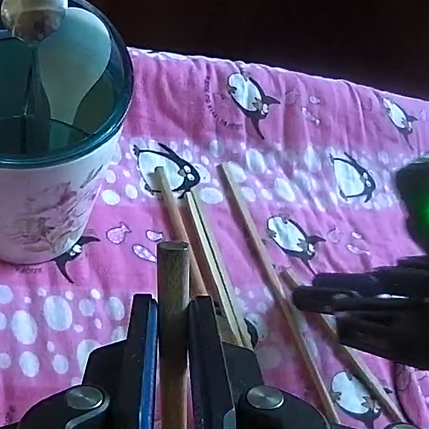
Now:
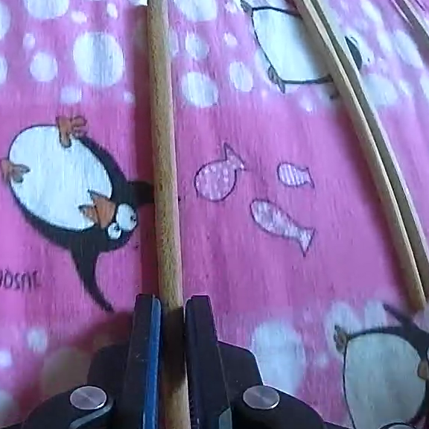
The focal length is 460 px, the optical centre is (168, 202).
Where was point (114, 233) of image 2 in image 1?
out of view
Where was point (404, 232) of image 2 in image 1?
out of view
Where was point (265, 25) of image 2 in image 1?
hidden
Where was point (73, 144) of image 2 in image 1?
hidden
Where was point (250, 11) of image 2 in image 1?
hidden
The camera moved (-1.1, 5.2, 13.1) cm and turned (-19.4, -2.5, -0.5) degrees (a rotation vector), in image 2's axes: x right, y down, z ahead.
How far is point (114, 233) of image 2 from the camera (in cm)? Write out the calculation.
In image 1: out of view, so can't triangulate
Depth ≈ 13.6 cm
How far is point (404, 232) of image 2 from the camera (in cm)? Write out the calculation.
In image 1: out of view, so can't triangulate
Depth ≈ 15.5 cm
